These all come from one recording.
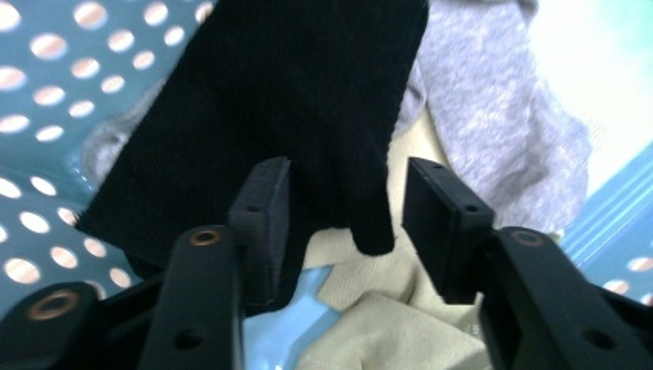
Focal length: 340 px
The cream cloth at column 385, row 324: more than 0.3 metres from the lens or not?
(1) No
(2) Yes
1
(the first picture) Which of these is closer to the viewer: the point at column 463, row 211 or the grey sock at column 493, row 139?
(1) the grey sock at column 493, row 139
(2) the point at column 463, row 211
2
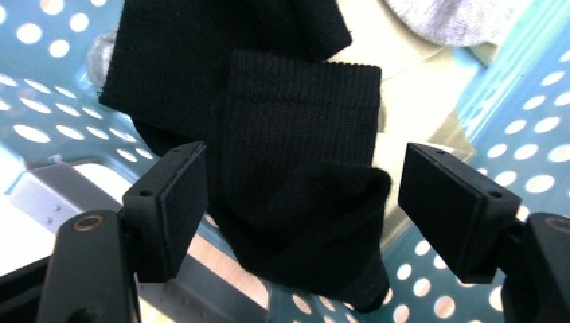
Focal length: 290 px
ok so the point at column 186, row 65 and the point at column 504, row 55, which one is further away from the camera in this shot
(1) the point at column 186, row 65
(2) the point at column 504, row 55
2
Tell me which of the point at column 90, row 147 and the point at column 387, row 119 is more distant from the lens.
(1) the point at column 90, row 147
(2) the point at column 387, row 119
2
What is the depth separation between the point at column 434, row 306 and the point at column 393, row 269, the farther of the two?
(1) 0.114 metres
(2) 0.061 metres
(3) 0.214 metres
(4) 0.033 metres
4
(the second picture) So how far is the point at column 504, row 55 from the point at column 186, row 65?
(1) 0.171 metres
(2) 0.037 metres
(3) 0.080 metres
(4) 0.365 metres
1
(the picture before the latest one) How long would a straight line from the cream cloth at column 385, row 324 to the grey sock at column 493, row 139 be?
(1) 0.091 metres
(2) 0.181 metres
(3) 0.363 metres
1
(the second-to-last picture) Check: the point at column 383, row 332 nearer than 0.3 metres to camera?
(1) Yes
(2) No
1
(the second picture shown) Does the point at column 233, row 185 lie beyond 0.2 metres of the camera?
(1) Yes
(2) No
2
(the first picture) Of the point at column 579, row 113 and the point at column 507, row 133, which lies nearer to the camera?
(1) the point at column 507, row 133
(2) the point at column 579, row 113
1
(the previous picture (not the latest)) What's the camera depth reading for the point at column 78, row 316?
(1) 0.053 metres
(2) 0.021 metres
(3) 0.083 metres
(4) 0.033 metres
1
